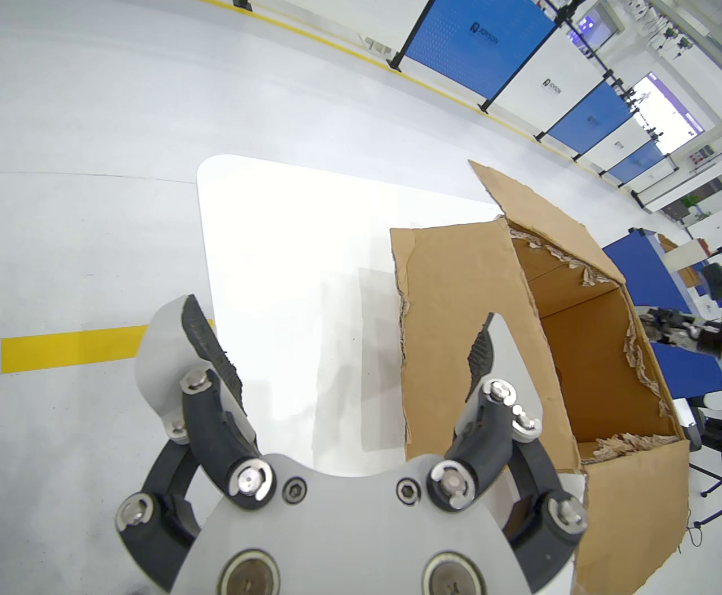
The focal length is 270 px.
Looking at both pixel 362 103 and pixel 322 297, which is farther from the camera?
pixel 362 103

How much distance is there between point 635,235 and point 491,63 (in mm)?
2963

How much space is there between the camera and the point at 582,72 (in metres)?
2.885

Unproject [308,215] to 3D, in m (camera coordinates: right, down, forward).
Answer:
(-0.056, -0.118, 0.364)

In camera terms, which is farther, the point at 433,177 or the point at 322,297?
the point at 433,177

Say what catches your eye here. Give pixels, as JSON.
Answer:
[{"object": "box", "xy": [478, 316]}]

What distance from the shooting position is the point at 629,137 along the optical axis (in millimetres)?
3822

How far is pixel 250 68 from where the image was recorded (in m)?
1.557

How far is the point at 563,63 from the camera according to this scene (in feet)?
9.115

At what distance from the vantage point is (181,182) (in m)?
1.071

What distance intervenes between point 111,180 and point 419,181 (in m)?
1.738

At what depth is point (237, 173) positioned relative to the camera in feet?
1.105

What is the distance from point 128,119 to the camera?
106.7 cm

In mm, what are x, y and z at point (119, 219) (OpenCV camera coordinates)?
(-809, -293, 907)

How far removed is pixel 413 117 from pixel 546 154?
2.597 m

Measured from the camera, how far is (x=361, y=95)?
2030mm

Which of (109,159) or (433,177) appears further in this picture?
(433,177)

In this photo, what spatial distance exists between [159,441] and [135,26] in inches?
81.77
